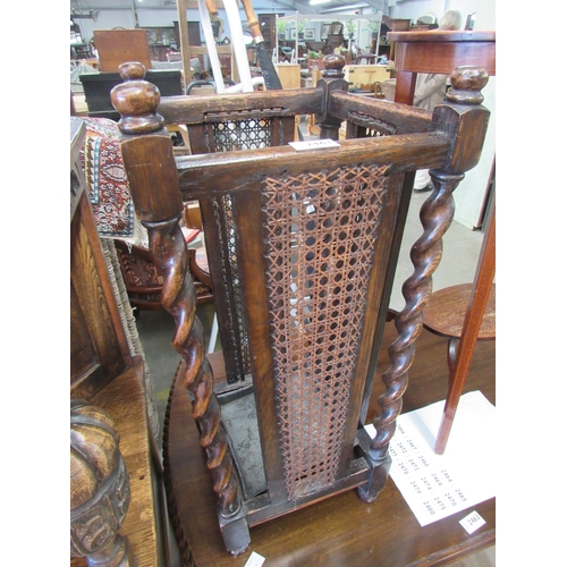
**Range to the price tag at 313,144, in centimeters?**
About 60.5 centimeters.

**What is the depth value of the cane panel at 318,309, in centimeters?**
About 70.0 centimeters.

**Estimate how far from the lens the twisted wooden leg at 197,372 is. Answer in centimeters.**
About 66.8 centimeters.

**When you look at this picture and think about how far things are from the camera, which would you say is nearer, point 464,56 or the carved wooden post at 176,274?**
The carved wooden post at 176,274.

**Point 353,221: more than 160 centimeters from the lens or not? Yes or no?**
No.

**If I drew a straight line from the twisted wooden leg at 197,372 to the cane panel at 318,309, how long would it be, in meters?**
About 0.177 meters.

